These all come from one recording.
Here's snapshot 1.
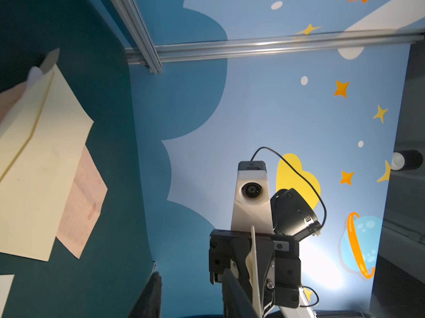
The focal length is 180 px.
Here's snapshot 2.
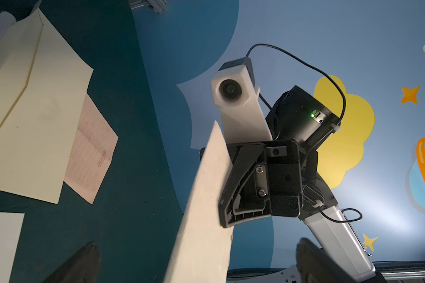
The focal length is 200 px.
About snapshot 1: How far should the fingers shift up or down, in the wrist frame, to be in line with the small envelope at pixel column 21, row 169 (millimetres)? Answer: up 6
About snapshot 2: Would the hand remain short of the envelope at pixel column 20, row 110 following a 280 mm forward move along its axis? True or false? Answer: false
